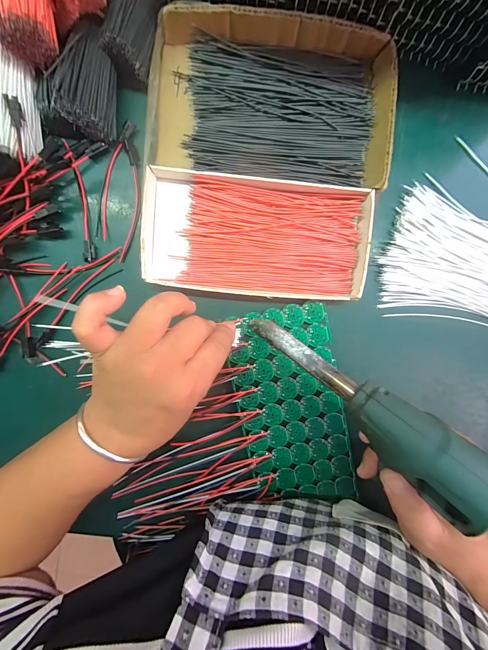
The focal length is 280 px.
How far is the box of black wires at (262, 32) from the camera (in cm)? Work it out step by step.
Edges: (148, 80), (395, 107)
Physical span ≈ 20.2 cm
Span in the image = sqrt((395 - 148)^2 + (107 - 80)^2) = 248 px
Depth = focal length * physical span / span in the image = 280 * 20.2 / 248 = 22.8 cm
